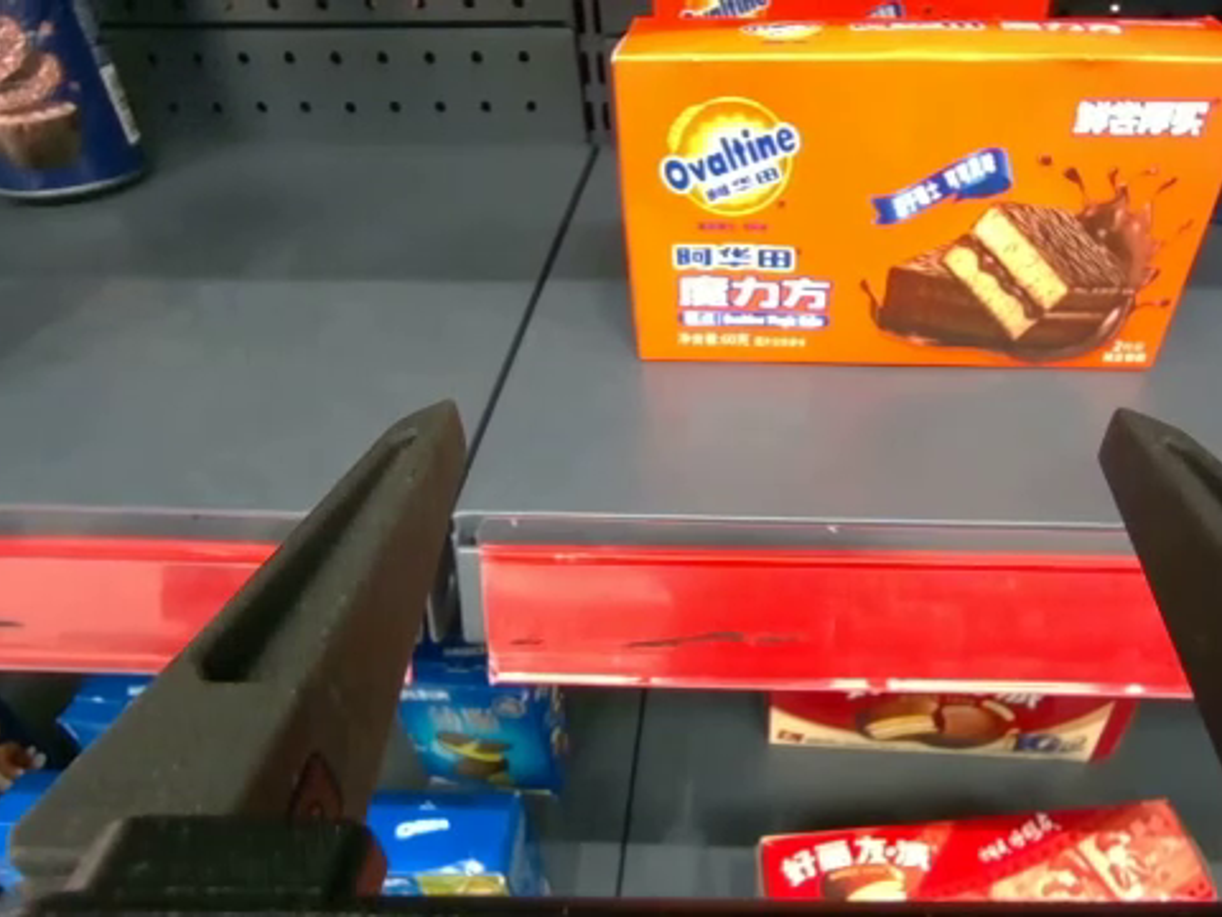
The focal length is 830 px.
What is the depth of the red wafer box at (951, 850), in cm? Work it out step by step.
Real span ≈ 25.2 cm
Edge pixels: (759, 850), (1197, 850)
Apparent span = 1197 - 759 = 438 px
Depth = focal length * real span / apparent span = 830 * 25.2 / 438 = 47.8 cm
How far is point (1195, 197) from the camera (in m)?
0.246
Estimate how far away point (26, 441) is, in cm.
26.5
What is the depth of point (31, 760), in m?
0.592
